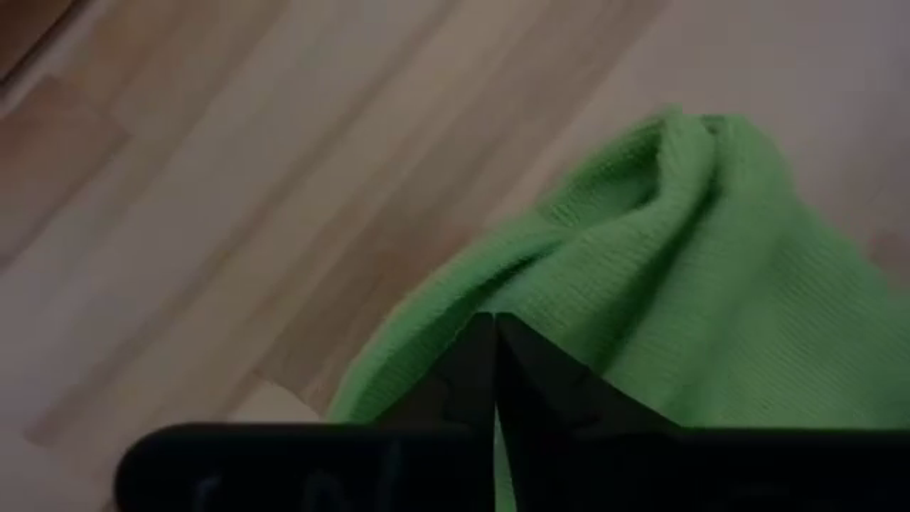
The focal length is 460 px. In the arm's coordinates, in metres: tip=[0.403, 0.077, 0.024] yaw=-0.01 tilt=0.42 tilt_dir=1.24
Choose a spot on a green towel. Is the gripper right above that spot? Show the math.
Green towel: pixel (570, 307)
Where the gripper would land: (478, 328)
Error right in the picture ≈ 0.020 m
Error up in the picture ≈ 0.007 m
Picture right, in the arm's axes = (cos(yaw), sin(yaw)) = (cos(-0.01), sin(-0.01)) = (1.000, -0.010)
Picture up, in the arm's axes = (-sin(yaw), cos(yaw)) = (0.010, 1.000)
Move = error right × picture right + error up × picture up = 0.020 × (1.000, -0.010) + 0.007 × (0.010, 1.000) = (0.020, 0.007) m
New position = tip + move = (0.403, 0.077) + (0.020, 0.007) = (0.423, 0.084) m
Distance to move = √(0.020² + 0.007²) = 0.021 m
Lined up (within 0.02 m)? 0.021 ≥ 0.02, so no
